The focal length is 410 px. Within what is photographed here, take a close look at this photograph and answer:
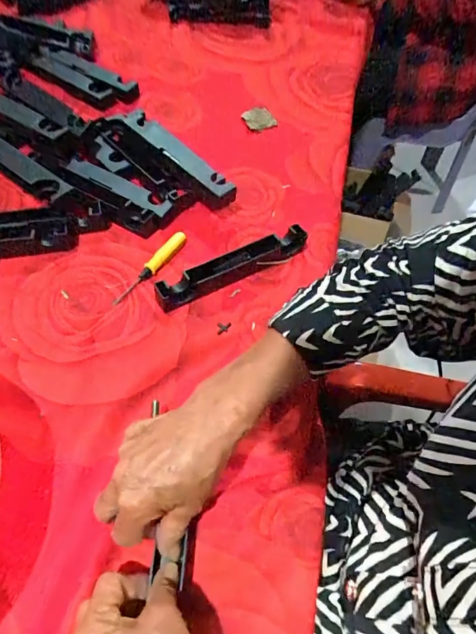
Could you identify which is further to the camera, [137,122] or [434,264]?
[137,122]

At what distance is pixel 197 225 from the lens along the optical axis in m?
0.522

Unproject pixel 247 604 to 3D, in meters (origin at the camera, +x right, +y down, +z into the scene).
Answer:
(0.008, 0.219, 0.313)

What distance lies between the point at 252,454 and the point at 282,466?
30mm

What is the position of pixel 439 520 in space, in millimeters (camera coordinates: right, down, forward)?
(115, 116, 233)

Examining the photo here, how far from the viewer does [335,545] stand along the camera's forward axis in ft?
1.135

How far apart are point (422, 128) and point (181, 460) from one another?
108.1 centimetres

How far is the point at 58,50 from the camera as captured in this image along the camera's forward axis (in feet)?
2.273

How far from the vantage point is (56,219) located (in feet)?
1.579

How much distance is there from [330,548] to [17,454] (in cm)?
27.8

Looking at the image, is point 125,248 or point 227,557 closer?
point 227,557

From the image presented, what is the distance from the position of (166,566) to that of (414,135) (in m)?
1.121

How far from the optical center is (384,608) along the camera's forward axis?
10.51 inches

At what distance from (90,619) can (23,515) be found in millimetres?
120

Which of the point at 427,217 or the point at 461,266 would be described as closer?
the point at 461,266

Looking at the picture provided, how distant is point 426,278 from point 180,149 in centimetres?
38.3

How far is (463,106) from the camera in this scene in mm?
997

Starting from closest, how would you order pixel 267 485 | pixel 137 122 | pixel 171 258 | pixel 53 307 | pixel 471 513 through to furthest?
1. pixel 471 513
2. pixel 267 485
3. pixel 53 307
4. pixel 171 258
5. pixel 137 122

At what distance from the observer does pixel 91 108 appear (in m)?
0.647

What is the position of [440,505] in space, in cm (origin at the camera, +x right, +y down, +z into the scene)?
(11.7, 10.9, 23.7)

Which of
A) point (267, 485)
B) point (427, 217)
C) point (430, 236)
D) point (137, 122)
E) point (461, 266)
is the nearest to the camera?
point (461, 266)

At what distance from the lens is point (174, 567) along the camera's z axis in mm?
303

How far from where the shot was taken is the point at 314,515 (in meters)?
0.348
